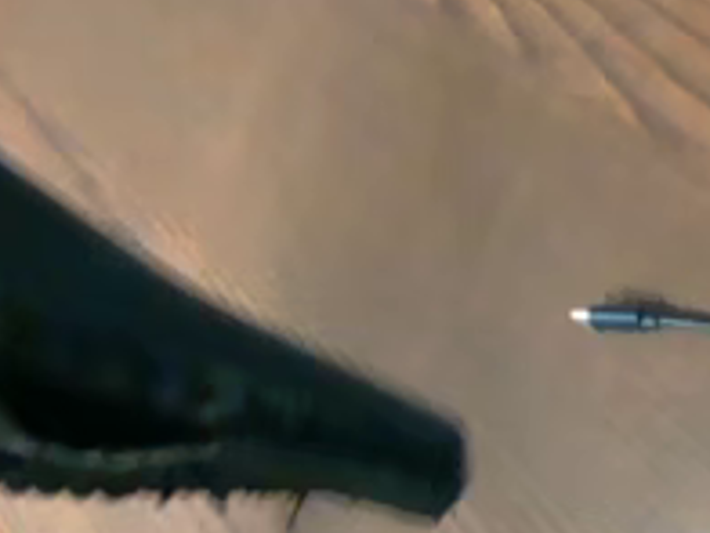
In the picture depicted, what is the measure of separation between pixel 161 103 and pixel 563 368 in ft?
1.098

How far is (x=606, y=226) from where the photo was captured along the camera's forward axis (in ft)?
1.422

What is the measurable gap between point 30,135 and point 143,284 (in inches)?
27.24

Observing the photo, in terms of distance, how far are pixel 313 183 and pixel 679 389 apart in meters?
0.233

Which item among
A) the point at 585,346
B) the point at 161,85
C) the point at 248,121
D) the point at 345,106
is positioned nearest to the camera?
the point at 585,346

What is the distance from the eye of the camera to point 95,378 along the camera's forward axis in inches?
5.69

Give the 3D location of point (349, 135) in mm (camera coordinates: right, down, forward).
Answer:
(0, -60, 558)

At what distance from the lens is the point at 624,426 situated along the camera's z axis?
1.341 ft

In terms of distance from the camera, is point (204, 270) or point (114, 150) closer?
point (204, 270)

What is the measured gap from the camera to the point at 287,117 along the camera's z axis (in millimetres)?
595

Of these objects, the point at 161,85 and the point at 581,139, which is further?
the point at 161,85

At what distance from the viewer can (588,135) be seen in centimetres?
44.8

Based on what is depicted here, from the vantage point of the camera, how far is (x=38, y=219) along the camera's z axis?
0.431 feet

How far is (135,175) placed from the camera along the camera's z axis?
2.272 ft

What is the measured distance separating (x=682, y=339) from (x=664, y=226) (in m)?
0.042

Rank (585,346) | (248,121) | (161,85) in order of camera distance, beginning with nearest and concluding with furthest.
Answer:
(585,346), (248,121), (161,85)

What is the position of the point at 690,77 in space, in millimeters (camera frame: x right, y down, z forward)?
(122, -69, 417)

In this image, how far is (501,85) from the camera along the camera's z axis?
490 mm

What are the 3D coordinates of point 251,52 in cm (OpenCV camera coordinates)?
(-4.8, -10.8, 63.0)

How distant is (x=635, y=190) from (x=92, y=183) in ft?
1.281

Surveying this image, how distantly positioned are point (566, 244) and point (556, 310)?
2.5 centimetres

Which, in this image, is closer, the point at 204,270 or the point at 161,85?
the point at 204,270

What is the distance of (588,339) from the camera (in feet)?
1.409
